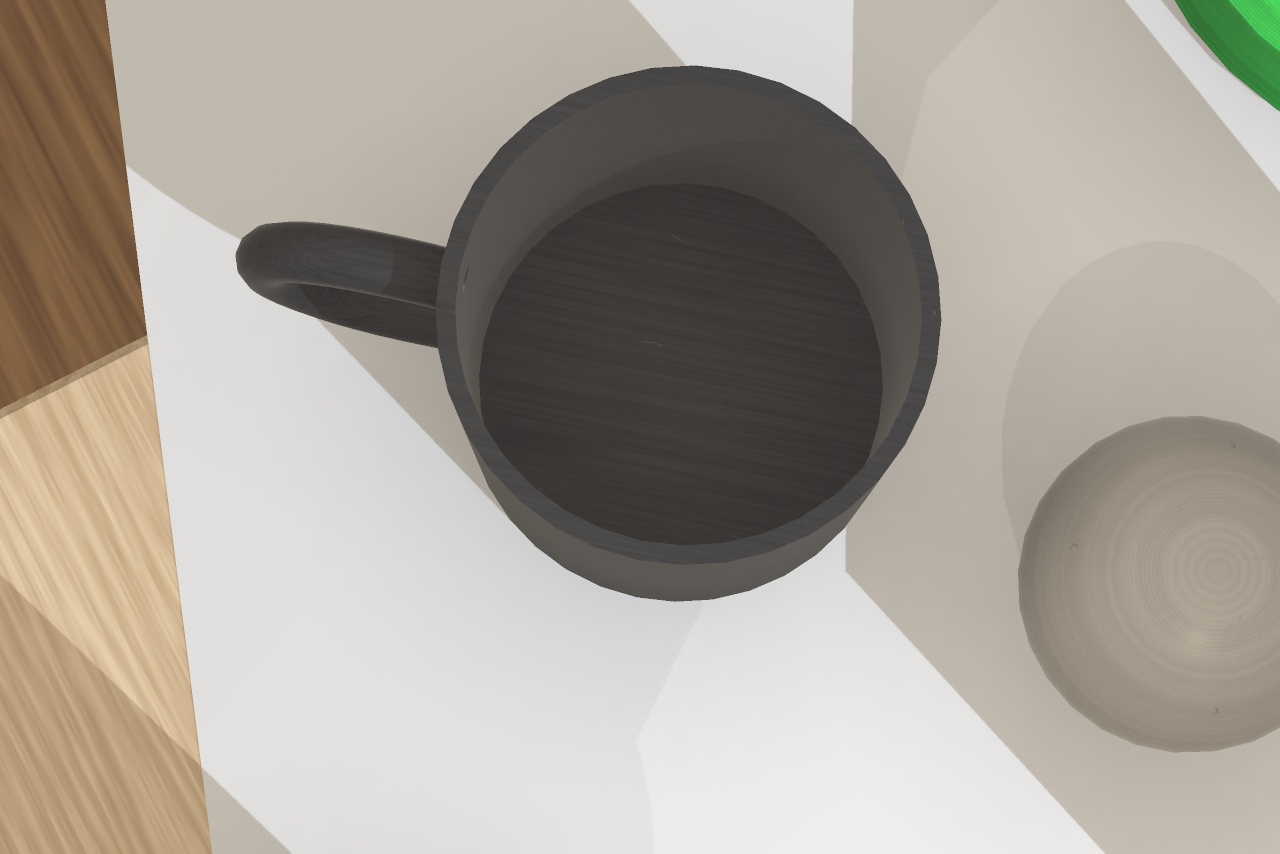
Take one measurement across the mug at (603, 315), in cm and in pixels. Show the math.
Real span ≈ 7.6 cm
Opposite edges: (476, 456), (804, 94)
Apparent span = √((804 − 476)² + (456 − 94)²) = 488 px
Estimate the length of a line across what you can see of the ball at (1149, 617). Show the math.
Real span ≈ 5.4 cm
Opposite edges: (1149, 421), (1149, 746)
Apparent span = 746 − 421 = 325 px
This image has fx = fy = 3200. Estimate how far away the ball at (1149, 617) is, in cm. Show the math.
Depth = focal length × real span / apparent span = 3200 × 5.4 / 325 = 53.2 cm
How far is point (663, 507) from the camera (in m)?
0.56
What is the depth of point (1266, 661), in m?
0.52
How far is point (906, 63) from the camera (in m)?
0.58
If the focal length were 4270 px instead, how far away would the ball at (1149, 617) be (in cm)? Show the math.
Depth = focal length × real span / apparent span = 4270 × 5.4 / 325 = 70.9 cm
